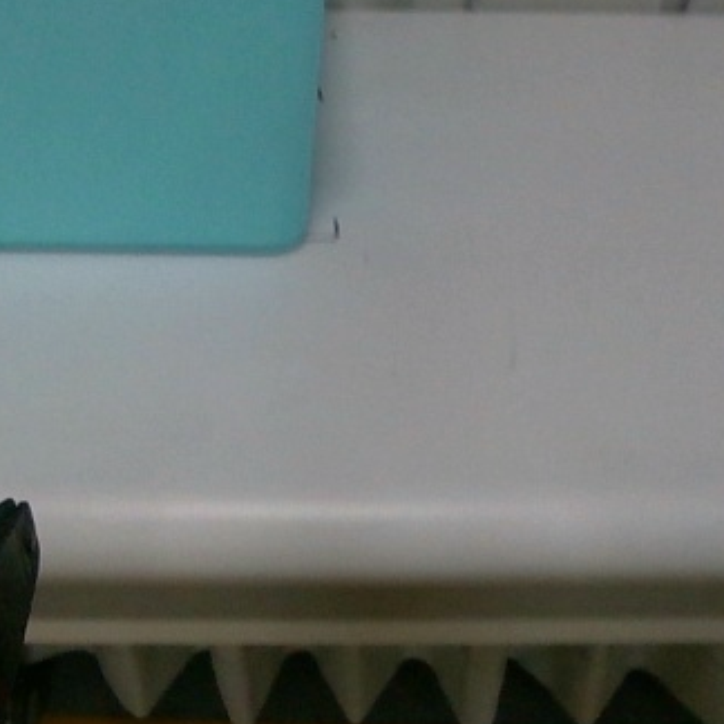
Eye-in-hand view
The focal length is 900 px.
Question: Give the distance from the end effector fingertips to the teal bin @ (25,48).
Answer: About 22.4 cm.

